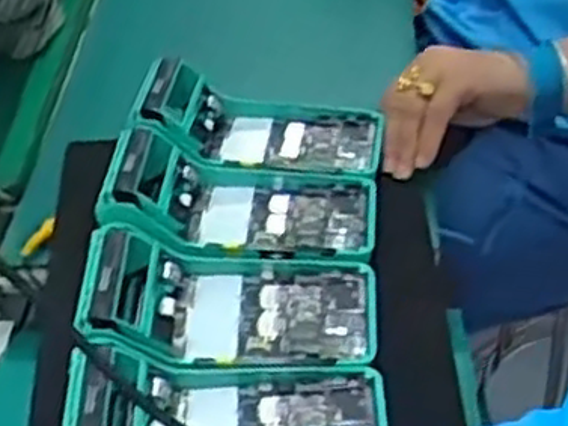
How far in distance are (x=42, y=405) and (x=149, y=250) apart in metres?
0.111

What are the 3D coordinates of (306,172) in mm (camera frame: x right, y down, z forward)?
(15, -27, 650)

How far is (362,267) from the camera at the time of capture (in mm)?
598

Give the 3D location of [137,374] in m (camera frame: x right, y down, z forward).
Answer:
(-0.079, 0.087, 0.536)

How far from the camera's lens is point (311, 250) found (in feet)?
1.988

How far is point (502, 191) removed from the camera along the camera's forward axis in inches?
32.37

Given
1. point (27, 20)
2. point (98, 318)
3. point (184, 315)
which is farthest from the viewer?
point (27, 20)

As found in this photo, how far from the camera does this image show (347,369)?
558 mm

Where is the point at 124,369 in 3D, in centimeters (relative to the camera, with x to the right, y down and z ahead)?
(-8.6, 8.4, 53.3)

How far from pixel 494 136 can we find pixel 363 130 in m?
0.156

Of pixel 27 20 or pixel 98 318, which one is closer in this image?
pixel 98 318

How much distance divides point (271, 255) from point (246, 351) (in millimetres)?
66

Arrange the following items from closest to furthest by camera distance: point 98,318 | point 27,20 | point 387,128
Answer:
point 98,318 < point 387,128 < point 27,20

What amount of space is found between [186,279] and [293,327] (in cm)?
7.5

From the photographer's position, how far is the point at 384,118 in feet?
2.209

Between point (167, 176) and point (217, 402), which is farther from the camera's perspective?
point (167, 176)

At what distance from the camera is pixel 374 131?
2.236 ft

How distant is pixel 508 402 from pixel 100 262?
3.181 ft

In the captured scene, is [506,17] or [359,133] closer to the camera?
[359,133]

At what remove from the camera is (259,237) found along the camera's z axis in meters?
0.616

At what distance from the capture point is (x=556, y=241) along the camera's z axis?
860 millimetres

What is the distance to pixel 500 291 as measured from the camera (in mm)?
889

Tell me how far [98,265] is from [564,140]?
0.426m
